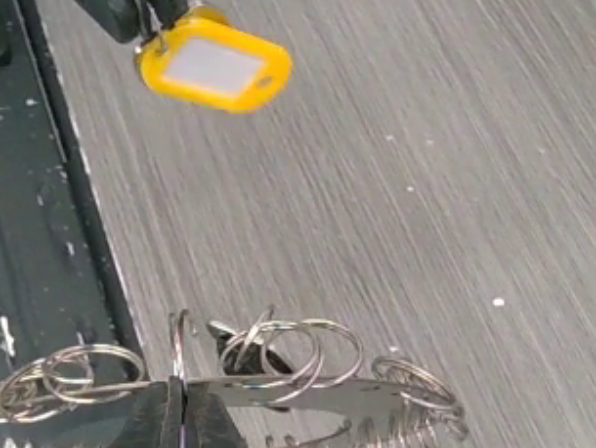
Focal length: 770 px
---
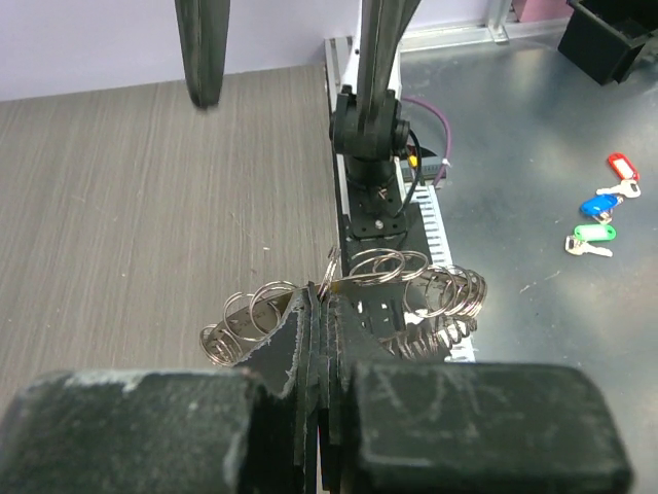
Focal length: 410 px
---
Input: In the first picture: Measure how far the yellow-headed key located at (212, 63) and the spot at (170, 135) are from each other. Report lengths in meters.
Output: 0.285
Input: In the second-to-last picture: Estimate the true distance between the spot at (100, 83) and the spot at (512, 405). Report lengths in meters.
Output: 0.304
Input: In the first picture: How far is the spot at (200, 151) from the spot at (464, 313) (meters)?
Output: 0.176
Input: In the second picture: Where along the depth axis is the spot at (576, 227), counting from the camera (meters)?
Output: 0.498
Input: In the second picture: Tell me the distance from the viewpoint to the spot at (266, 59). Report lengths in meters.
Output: 0.716
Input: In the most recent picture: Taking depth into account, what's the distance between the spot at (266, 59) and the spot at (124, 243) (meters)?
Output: 0.405
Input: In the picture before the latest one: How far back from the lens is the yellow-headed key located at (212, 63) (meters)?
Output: 0.182
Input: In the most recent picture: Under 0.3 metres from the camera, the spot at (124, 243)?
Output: No
